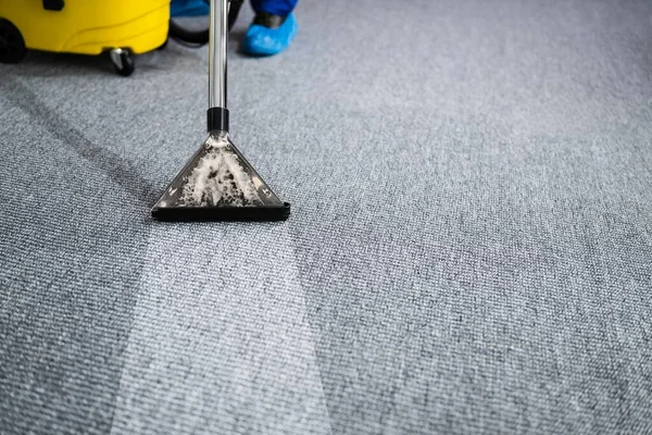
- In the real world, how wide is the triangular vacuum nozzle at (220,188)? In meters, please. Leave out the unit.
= 0.22
